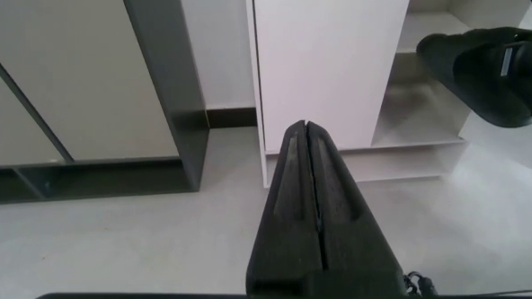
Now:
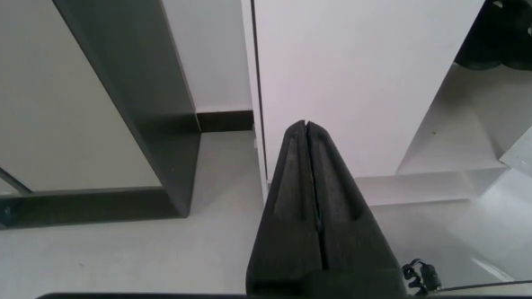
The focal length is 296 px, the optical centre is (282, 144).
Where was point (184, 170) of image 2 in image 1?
[196, 152]
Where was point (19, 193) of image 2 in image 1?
[64, 161]
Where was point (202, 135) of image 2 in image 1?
[210, 130]
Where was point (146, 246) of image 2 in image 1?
[163, 215]
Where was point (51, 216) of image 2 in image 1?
[83, 191]
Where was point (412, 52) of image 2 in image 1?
[368, 35]
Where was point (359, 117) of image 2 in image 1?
[336, 90]
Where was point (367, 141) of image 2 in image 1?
[344, 113]
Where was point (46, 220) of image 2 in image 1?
[78, 194]
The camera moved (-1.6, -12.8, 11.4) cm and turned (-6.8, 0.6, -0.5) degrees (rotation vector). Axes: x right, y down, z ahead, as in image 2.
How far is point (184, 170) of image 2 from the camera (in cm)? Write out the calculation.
In image 1: (196, 152)
Lens distortion: small
Without the rotation = (196, 152) rotated by (6.8, -0.6, 0.5) degrees = (192, 116)
Parallax in y = 116 - 170 = -54 px
Pixels from centre = 116 - 144 = -28 px
Depth = (focal length * move down - pixels from centre * move ahead) / parallax = (296 * (-12.8) - (-28) * 11.4) / (-54) = (-3788.8 - (-319.2)) / (-54) = -3469.6 / (-54) = 64.3 cm
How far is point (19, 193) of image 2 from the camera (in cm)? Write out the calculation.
In image 1: (64, 161)
Lens distortion: small
Without the rotation = (64, 161) rotated by (6.8, -0.6, 0.5) degrees = (59, 124)
Parallax in y = 124 - 193 = -69 px
Pixels from centre = 124 - 144 = -20 px
Depth = (focal length * move down - pixels from centre * move ahead) / parallax = (296 * (-12.8) - (-20) * 11.4) / (-69) = (-3788.8 - (-228)) / (-69) = -3560.8 / (-69) = 51.6 cm
